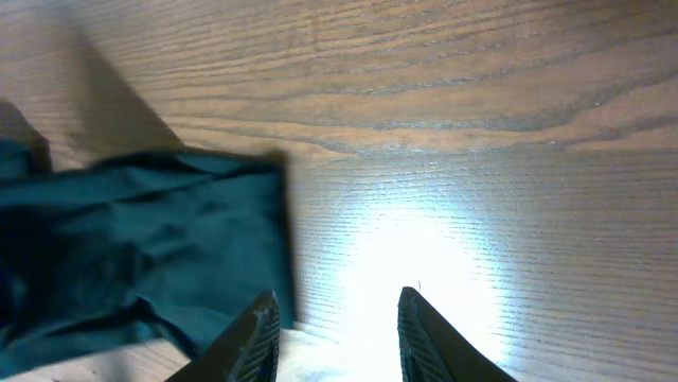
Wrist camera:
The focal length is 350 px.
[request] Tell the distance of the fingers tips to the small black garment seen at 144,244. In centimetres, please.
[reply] 37.0 centimetres
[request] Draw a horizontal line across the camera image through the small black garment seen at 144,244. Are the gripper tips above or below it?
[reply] below
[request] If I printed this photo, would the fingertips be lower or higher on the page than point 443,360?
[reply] higher
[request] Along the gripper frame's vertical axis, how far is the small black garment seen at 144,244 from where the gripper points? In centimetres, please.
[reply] down by 14.9 centimetres
